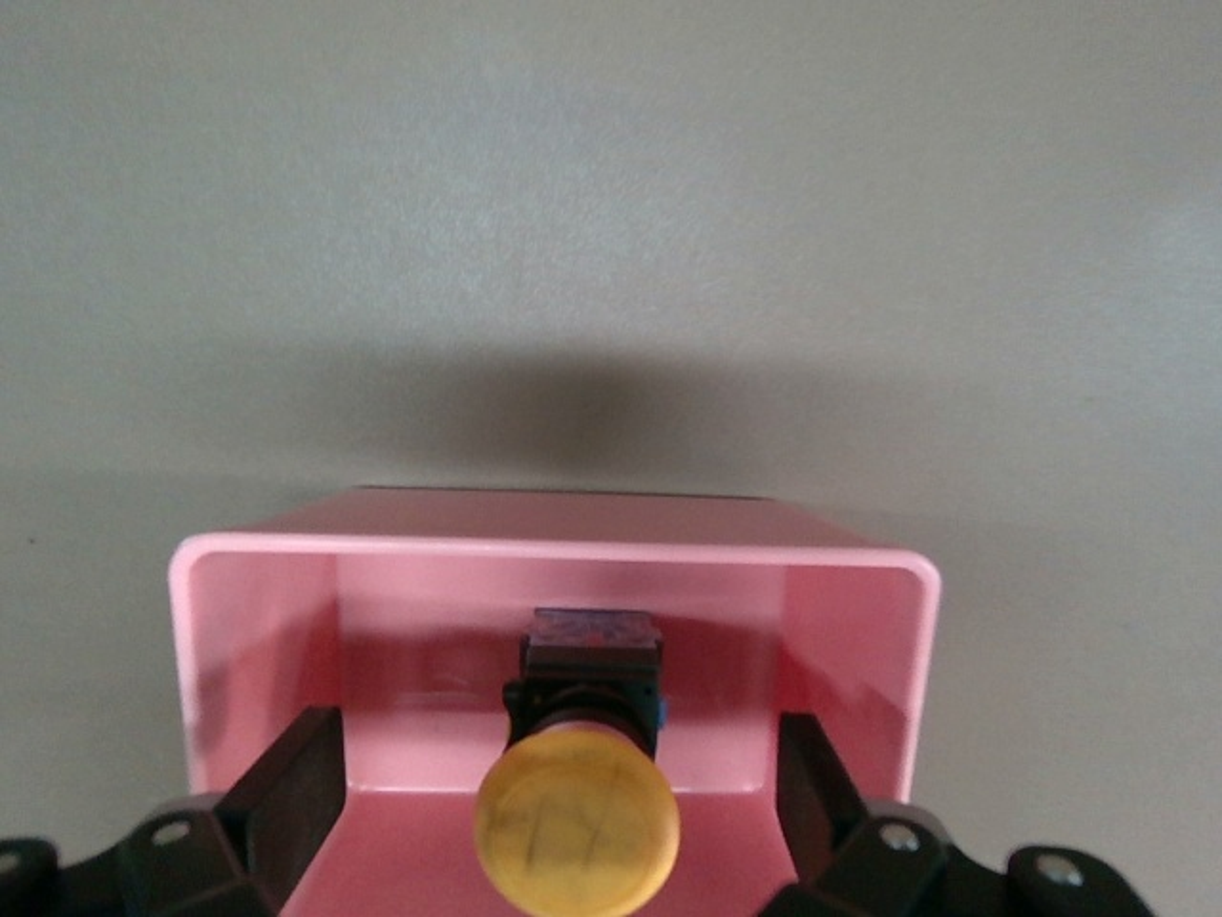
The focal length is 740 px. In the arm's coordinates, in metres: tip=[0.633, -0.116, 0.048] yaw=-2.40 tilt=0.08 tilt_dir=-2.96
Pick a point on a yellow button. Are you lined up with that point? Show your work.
Yellow button: pixel (577, 826)
Spot straight below the gripper: (567, 730)
Error right in the image ≈ 0.001 m
Error up in the image ≈ -0.001 m
Image right, in the arm's axes = (cos(yaw), sin(yaw)) = (cos(-2.40), sin(-2.40)) = (-0.737, -0.675)
Image up, in the arm's axes = (-sin(yaw), cos(yaw)) = (0.675, -0.737)
Move = error right × image right + error up × image up = 0.001 × (-0.737, -0.675) + (-0.001) × (0.675, -0.737) = (-0.001, 0.000) m
Target = tip + move = (0.633, -0.116) + (-0.001, 0.000) = (0.632, -0.116) m
Length of the move = √((-0.001)² + 0.000²) = 0.001 m
Lined up (within 0.02 m)? 0.001 < 0.02, so yes
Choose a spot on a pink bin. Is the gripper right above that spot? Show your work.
Pink bin: pixel (917, 650)
Spot straight below the gripper: (567, 730)
Error right in the image ≈ 0.070 m
Error up in the image ≈ 0.024 m
Image right, in the arm's axes = (cos(yaw), sin(yaw)) = (cos(-2.40), sin(-2.40)) = (-0.737, -0.675)
Image up, in the arm's axes = (-sin(yaw), cos(yaw)) = (0.675, -0.737)
Move = error right × image right + error up × image up = 0.070 × (-0.737, -0.675) + 0.024 × (0.675, -0.737) = (-0.035, -0.065) m
Target = tip + move = (0.633, -0.116) + (-0.035, -0.065) = (0.598, -0.181) m
Length of the move = √((-0.035)² + (-0.065)²) = 0.074 m
Lined up (within 0.02 m)? 0.074 ≥ 0.02, so no
